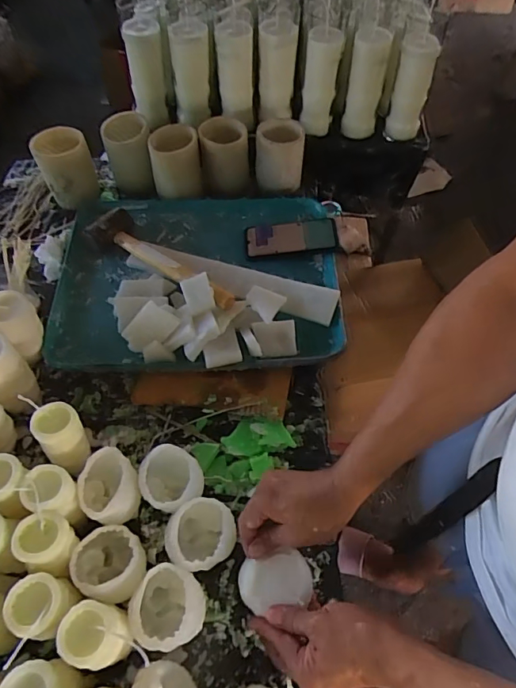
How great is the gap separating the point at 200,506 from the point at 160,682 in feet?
0.551

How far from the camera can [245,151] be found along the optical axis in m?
0.835

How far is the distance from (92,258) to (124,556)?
0.497m

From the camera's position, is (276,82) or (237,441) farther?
(276,82)

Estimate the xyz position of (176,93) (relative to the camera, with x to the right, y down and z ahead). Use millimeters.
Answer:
(-163, -500, 927)

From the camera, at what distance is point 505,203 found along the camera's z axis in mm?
1904

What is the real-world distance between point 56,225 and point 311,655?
2.652 ft

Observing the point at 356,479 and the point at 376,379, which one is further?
the point at 376,379

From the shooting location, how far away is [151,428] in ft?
2.164

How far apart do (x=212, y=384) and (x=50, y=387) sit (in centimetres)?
24.7

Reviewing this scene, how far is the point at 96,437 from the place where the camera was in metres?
0.653

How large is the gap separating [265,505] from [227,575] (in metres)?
0.143

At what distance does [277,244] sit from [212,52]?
390mm

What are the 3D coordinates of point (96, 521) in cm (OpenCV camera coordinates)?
(-18.7, 20.6, 53.5)

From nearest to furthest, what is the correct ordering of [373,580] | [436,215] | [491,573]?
[491,573], [373,580], [436,215]

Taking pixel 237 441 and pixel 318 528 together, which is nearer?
pixel 318 528

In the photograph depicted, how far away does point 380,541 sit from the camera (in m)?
1.221

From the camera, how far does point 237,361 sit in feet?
2.194

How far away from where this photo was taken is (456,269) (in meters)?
1.160

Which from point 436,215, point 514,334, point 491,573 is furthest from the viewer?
point 436,215

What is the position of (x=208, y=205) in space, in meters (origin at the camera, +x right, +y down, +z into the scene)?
(-0.093, -0.258, 0.864)

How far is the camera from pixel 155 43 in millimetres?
851

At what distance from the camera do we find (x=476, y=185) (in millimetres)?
1974
